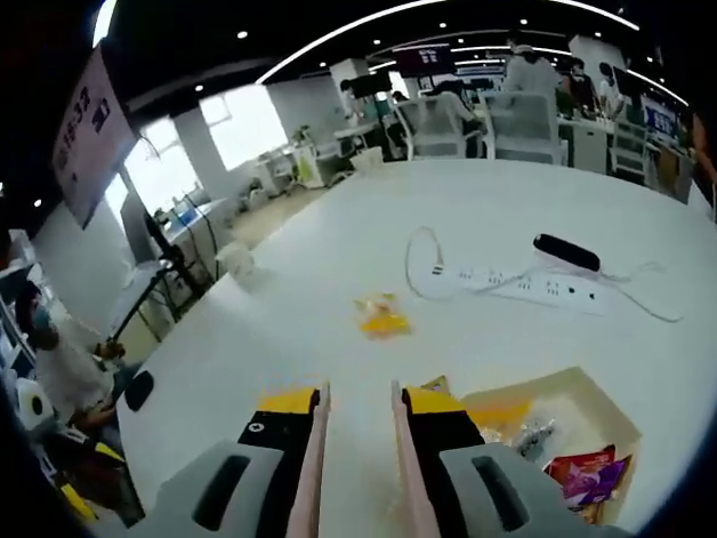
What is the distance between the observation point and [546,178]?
47.3 centimetres

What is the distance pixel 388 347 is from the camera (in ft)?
0.86

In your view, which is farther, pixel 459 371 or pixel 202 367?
pixel 202 367

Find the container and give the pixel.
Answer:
(564, 434)

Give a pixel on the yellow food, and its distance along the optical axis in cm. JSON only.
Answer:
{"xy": [381, 320], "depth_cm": 27.9}

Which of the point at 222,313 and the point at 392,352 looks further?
the point at 222,313

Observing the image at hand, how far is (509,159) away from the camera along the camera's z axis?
119.2cm

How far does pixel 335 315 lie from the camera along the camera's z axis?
330mm

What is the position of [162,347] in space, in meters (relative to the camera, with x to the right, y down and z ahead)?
(-0.455, 0.177, 0.401)

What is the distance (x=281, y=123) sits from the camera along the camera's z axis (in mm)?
4531

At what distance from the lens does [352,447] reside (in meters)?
0.18

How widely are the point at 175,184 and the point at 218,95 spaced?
204.4cm

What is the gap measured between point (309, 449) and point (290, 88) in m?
6.39

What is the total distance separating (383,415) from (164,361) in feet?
1.52

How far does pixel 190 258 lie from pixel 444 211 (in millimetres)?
2456

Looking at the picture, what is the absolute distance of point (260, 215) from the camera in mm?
3703

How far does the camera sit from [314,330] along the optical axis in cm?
32.0

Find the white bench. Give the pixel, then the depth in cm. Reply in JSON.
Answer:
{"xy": [335, 257], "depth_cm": 45.0}

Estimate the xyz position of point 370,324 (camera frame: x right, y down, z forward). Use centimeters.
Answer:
(1.4, 6.5, 27.7)

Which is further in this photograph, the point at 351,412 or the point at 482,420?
the point at 351,412
